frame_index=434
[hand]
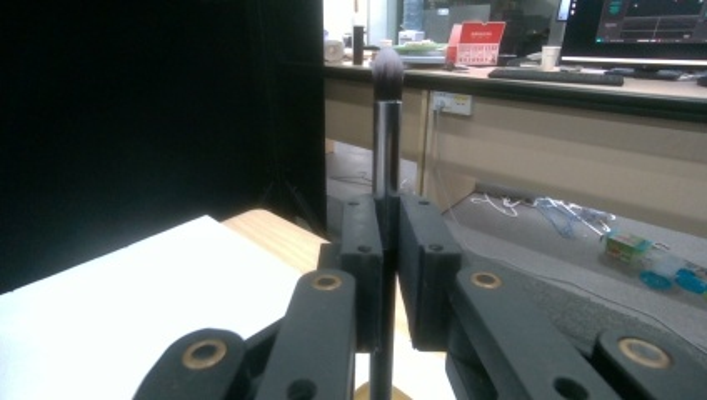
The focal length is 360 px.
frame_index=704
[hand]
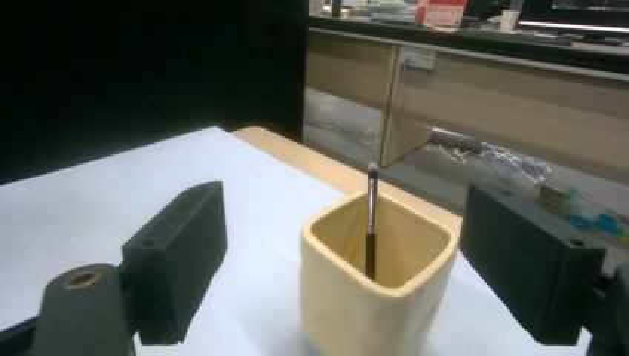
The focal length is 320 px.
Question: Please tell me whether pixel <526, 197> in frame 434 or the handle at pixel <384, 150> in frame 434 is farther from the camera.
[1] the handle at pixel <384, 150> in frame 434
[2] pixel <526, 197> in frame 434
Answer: [2]

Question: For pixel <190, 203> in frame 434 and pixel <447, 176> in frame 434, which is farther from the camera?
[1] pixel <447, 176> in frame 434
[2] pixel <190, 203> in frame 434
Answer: [1]

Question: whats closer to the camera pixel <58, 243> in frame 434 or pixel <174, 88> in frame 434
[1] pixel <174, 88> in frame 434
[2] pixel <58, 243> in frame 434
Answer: [2]

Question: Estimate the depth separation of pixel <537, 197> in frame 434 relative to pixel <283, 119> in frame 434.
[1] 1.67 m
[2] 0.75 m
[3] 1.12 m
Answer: [2]

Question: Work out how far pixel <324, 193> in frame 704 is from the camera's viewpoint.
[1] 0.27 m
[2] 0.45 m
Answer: [2]

